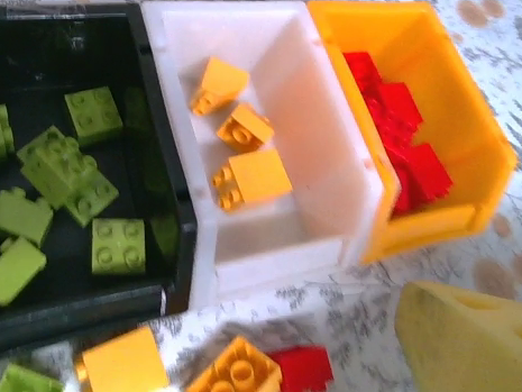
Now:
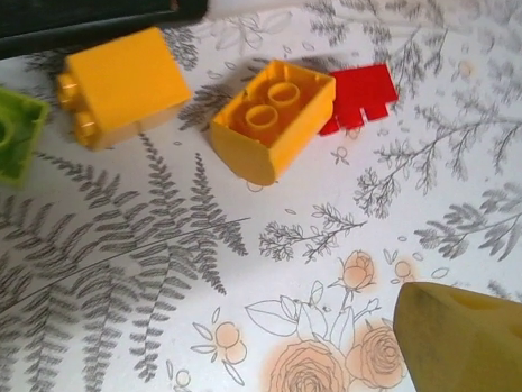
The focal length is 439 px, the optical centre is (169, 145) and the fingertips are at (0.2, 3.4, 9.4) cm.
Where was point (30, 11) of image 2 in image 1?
[62, 323]
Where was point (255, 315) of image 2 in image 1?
out of view
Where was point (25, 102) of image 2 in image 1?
[50, 385]
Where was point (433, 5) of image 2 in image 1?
[382, 266]
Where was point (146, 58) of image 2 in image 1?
[138, 354]
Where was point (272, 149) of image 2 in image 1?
out of view
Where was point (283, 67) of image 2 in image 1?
[245, 345]
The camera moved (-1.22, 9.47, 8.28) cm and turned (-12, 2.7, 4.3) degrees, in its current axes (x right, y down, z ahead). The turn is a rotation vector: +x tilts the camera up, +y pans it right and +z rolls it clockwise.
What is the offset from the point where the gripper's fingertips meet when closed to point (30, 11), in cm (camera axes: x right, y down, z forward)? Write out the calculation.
Same point in image 1: (62, 323)
Lens distortion: small
With the camera's turn undone = (62, 323) rotated by (12, -2.7, -4.3) degrees = (57, 232)
Shift in y = 232 − 11 = 221 px
Pixels from centre = 232 − 145 = 87 px
Depth = (focal length × move down − pixels from centre × move ahead) ÷ shift = (439 × 9.47 − 87 × 8.28) ÷ 221 = (4157.33 − 720.36) ÷ 221 = 3436.97 ÷ 221 = 15.6 cm
Right of the camera = (x − centre x) × depth ÷ focal length = (30 − 169) × 15.6 ÷ 439 = -4.9 cm
Down from the camera = (y − centre y) × depth ÷ focal length = (11 − 145) × 15.6 ÷ 439 = -4.8 cm
From the fingertips = (right, down, depth) − fingertips = (-4.9, -4.8, 15.6) − (0.2, 3.4, 9.4) = (-5.1, -8.2, 6.2) cm
If I closed now, would that point be between the fingertips? no
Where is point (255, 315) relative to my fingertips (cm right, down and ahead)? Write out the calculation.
Same point in image 1: out of view, so can't triangulate
Depth ≈ 18.8 cm
Right of the camera = (x − centre x) × depth ÷ focal length = (255 − 169) × 18.8 ÷ 439 = 3.7 cm
Down from the camera = (y − centre y) × depth ÷ focal length = (315 − 145) × 18.8 ÷ 439 = 7.3 cm
From the fingertips = (right, down, depth) − fingertips = (3.7, 7.3, 18.8) − (0.2, 3.4, 9.4) = (3.5, 3.9, 9.4) cm
If I closed now, would that point be between the fingertips? no
